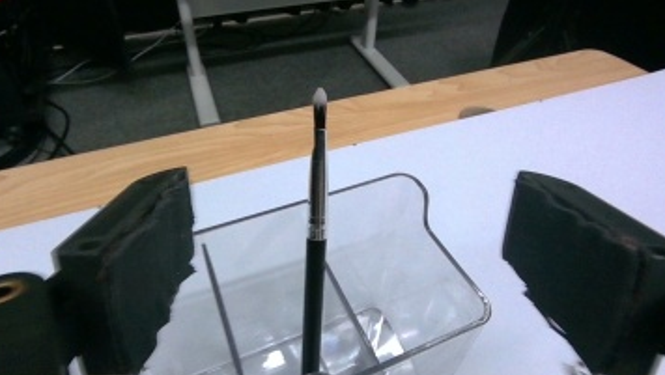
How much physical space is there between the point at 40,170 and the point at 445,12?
6.928ft

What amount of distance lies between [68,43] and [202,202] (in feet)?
5.585

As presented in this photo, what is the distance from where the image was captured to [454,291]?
151mm

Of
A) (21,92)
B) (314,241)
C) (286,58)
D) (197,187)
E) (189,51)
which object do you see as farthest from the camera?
(286,58)

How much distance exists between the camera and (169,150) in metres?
0.358

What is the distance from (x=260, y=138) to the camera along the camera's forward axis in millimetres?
374

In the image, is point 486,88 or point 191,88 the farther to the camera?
point 191,88

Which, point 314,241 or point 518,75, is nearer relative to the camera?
point 314,241

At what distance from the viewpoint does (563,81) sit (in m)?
0.462

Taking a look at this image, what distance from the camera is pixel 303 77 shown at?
1.566 m

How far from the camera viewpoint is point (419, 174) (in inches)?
12.32

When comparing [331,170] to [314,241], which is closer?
[314,241]

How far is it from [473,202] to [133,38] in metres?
1.899

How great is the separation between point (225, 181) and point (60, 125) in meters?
1.363

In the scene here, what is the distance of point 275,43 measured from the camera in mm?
1763

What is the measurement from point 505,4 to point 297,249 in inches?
95.11

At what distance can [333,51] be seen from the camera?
1731 millimetres

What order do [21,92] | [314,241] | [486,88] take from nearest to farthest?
1. [314,241]
2. [486,88]
3. [21,92]

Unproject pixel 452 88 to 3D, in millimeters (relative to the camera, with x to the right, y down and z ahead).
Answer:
(130, -108, 445)

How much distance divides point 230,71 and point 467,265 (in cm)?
151.1

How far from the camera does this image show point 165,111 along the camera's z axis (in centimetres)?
141.2

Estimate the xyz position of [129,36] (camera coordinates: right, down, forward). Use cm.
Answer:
(-91.1, -68.0, 175.8)

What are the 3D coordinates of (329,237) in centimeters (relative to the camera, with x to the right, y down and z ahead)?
(-0.1, 2.1, 17.3)
